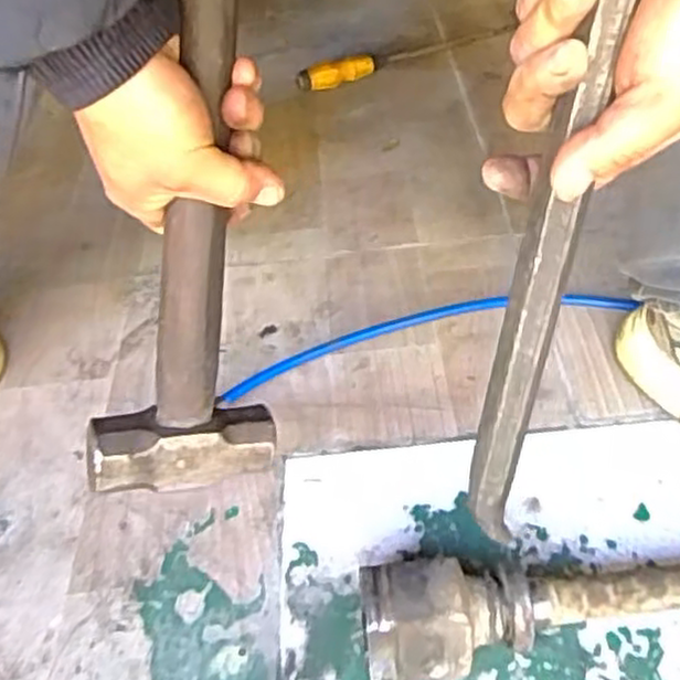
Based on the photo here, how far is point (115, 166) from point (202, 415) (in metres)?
0.159

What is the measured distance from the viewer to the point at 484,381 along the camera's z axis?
711 millimetres

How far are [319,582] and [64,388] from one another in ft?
1.065

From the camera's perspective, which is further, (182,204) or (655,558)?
(655,558)

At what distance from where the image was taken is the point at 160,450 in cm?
47.4

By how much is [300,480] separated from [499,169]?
0.366 meters

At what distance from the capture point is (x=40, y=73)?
0.353 meters

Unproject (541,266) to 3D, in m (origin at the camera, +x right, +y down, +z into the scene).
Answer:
(0.098, -0.037, 0.380)

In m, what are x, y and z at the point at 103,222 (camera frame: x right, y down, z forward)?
(-0.282, -0.143, 0.951)

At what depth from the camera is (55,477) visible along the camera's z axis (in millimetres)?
694

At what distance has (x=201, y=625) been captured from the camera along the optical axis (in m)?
0.586

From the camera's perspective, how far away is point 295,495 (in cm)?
65.4

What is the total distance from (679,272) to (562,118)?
263 millimetres

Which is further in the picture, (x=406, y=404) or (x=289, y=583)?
(x=406, y=404)

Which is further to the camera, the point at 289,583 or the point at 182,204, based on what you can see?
the point at 289,583

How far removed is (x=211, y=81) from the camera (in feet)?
1.296

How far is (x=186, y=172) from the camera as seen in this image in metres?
0.387

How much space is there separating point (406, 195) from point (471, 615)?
0.588 meters

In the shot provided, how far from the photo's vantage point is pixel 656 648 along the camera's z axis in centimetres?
53.8

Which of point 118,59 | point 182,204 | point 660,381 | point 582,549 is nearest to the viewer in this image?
point 118,59

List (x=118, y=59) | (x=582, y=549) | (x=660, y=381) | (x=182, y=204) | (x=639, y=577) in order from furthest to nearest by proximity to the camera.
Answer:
(x=660, y=381) > (x=582, y=549) > (x=639, y=577) > (x=182, y=204) > (x=118, y=59)

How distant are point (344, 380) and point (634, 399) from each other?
0.839 ft

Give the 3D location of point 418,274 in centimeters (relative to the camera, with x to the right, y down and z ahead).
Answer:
(8.5, -7.2, 83.9)
